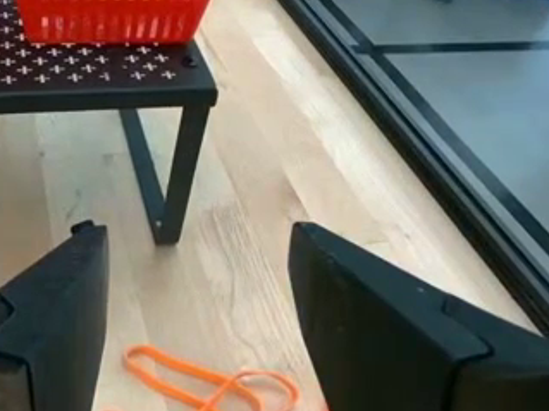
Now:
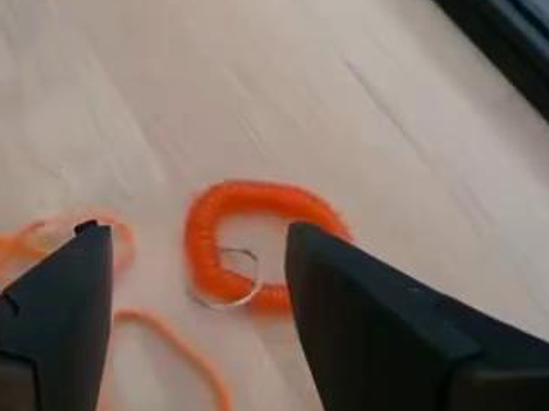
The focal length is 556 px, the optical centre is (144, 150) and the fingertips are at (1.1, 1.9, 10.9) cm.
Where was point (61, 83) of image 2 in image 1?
[256, 293]
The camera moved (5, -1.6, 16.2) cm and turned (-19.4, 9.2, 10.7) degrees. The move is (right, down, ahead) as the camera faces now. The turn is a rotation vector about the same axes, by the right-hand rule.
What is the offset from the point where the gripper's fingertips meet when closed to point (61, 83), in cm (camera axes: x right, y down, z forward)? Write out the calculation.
Same point in image 1: (256, 293)
Lens distortion: small
With the camera's turn undone = (256, 293) rotated by (19.4, -9.2, -10.7) degrees = (170, 87)
Shift in x = 170 - 61 = 109 px
Pixels from centre = 170 - 144 = 26 px
Depth = (focal length * move right - pixels from centre * move ahead) / shift = (556 * 5 - 26 * 16.2) / 109 = (2780 - 421.2) / 109 = 2358.8 / 109 = 21.6 cm
Right of the camera = (x - centre x) * depth / focal length = (61 - 144) * 21.6 / 556 = -3.2 cm
Down from the camera = (y - centre y) * depth / focal length = (83 - 150) * 21.6 / 556 = -2.6 cm
Offset = (right, down, depth) - fingertips = (-3.2, -2.6, 21.6) - (1.1, 1.9, 10.9) = (-4.3, -4.5, 10.7) cm
Between the fingers? no
